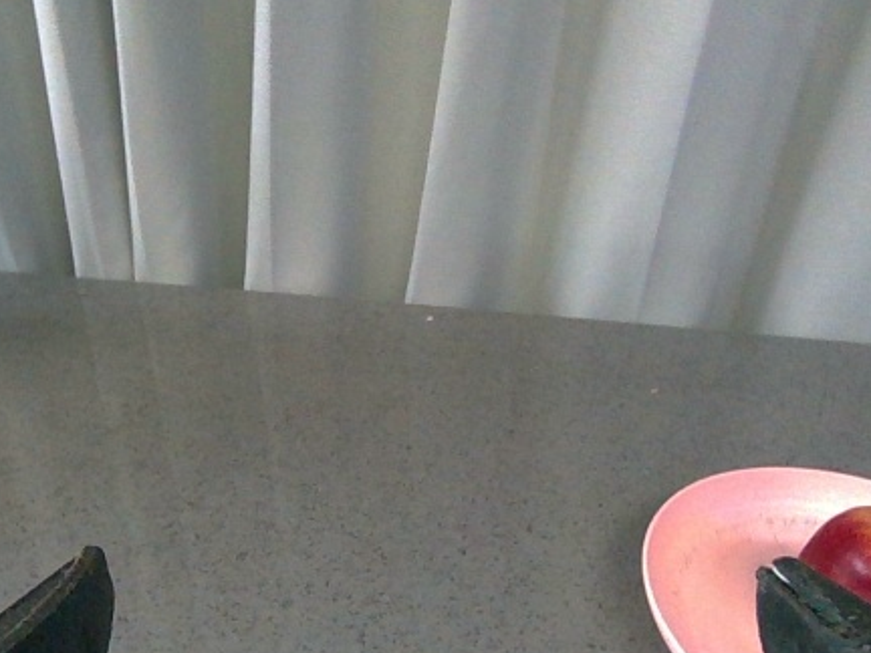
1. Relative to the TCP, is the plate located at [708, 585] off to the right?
Yes.
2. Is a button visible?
No.
